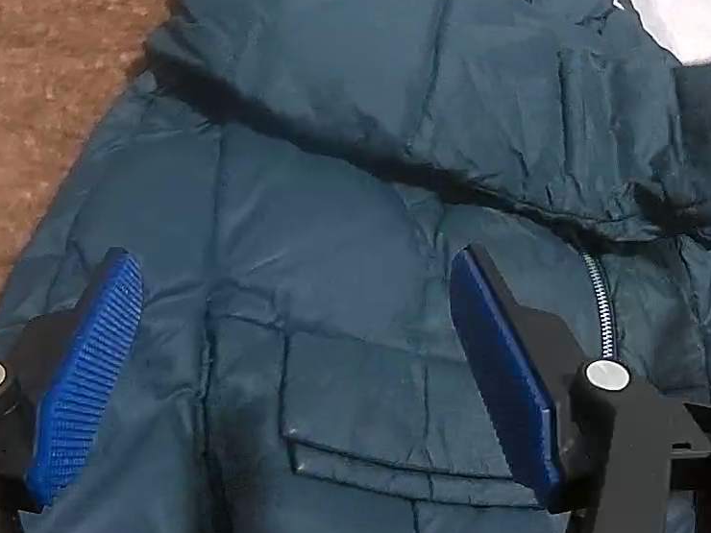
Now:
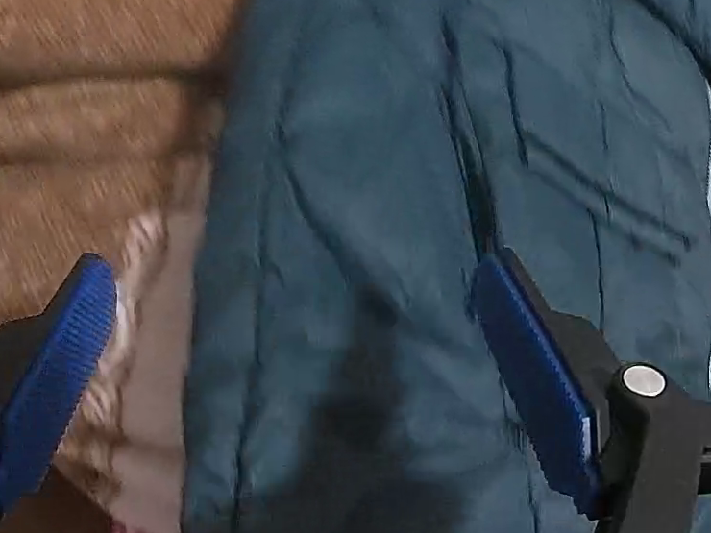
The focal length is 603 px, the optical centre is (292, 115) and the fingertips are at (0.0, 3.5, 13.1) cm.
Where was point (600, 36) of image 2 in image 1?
[429, 276]
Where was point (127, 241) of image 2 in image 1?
out of view
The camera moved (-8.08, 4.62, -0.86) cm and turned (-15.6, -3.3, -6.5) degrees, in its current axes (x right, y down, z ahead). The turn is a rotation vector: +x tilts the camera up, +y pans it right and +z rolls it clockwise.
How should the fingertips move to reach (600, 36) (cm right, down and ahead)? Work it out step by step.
Match in image 1: (429, 276)
Lens distortion: too large to triangulate
Depth by eye ≈ 25.7 cm
Right of the camera ≈ 14.6 cm
Down from the camera ≈ -3.8 cm
From the fingertips = (right, down, depth) − fingertips = (14.6, -3.8, 25.7) − (0.0, 3.5, 13.1) = (14.6, -7.3, 12.6) cm
Would the fingertips close on that exact spot? no
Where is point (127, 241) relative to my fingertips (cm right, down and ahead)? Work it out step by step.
Match in image 1: out of view, so can't triangulate
Depth by eye ≈ 17.7 cm
Right of the camera ≈ -5.1 cm
Down from the camera ≈ 3.9 cm
From the fingertips = (right, down, depth) − fingertips = (-5.1, 3.9, 17.7) − (0.0, 3.5, 13.1) = (-5.1, 0.4, 4.6) cm
Would the fingertips close on that exact spot? no
